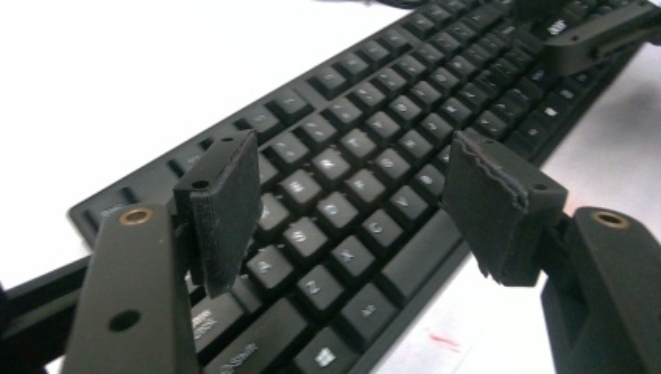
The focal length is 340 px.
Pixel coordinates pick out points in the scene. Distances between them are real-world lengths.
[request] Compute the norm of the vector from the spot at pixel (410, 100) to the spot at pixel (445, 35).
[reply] Roughly 6.3 centimetres.
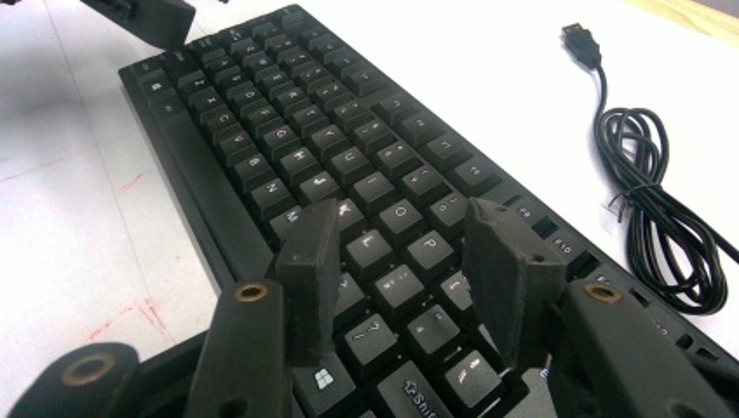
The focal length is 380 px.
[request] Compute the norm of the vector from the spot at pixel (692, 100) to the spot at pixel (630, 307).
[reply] Roughly 24.1 centimetres.
